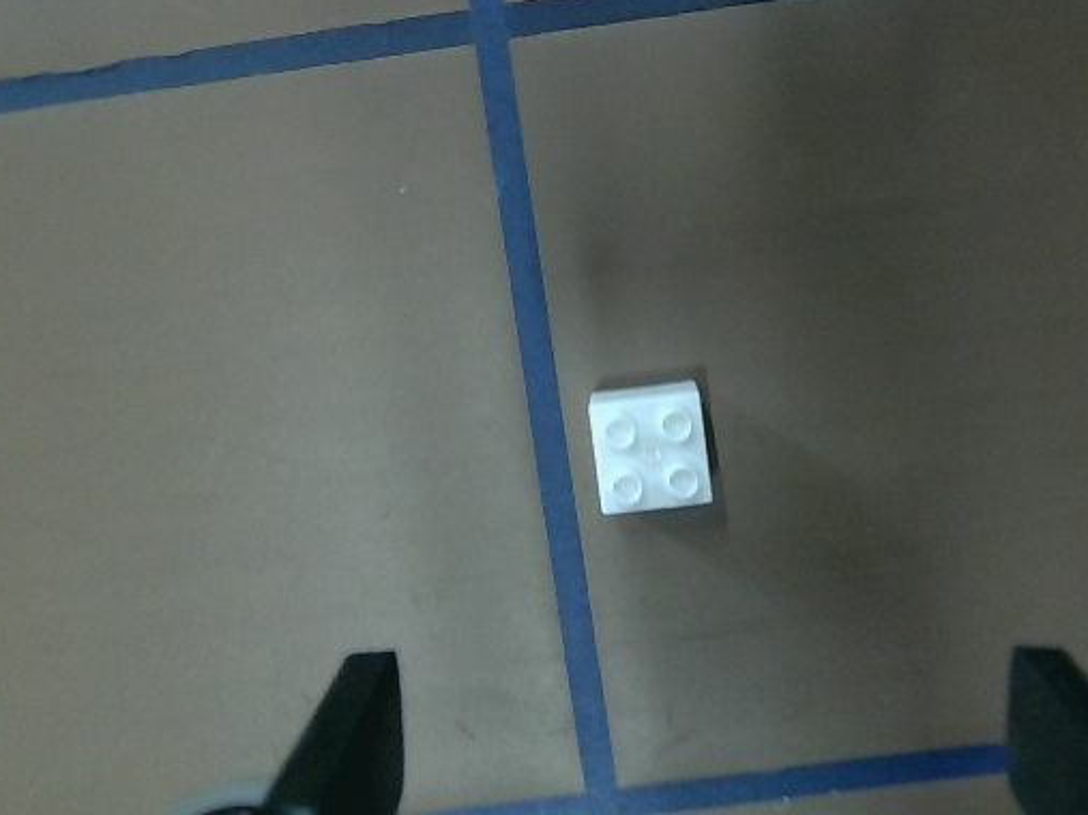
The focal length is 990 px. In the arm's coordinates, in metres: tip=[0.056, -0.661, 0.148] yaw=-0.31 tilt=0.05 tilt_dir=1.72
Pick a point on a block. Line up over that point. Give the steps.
Block: pixel (649, 427)
Going straight down, the gripper lands at: (689, 475)
Error right in the image ≈ -0.012 m
Error up in the image ≈ 0.013 m
Image right, in the arm's axes = (cos(yaw), sin(yaw)) = (cos(-0.31), sin(-0.31)) = (0.952, -0.305)
Image up, in the arm's axes = (-sin(yaw), cos(yaw)) = (0.305, 0.952)
Move = error right * image right + error up * image up = -0.012 * (0.952, -0.305) + 0.013 * (0.305, 0.952) = (-0.007, 0.016) m
Goal = tip + move = (0.056, -0.661) + (-0.007, 0.016) = (0.049, -0.645) m
Length of the move = sqrt((-0.007)^2 + 0.016^2) = 0.017 m
Already lined up (within 0.02 m)? 0.017 < 0.02, so yes
